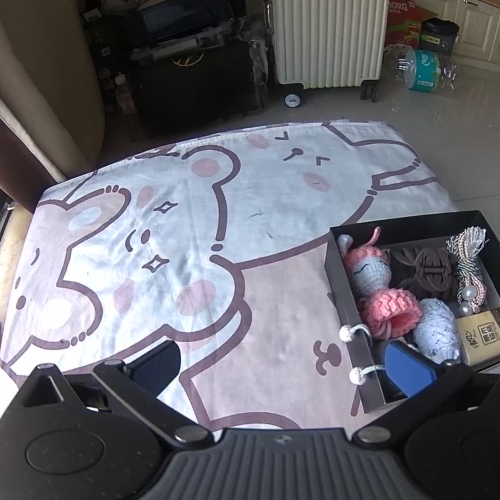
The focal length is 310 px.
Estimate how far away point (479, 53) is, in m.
1.16
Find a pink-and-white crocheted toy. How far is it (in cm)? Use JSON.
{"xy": [390, 312], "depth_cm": 25.5}
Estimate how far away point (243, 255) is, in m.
0.37
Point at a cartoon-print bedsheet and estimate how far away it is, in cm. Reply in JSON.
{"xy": [196, 242], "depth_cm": 38.2}
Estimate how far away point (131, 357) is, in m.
0.30
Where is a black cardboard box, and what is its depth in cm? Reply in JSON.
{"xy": [429, 229], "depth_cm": 33.1}
